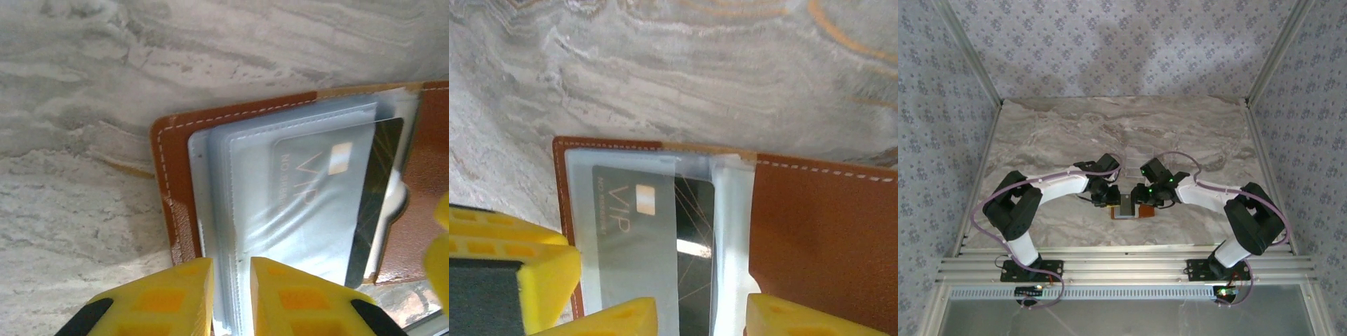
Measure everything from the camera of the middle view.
- from the fingertips, is the dark card @ (696, 231) under 0.5 inches away
Yes or no?
- no
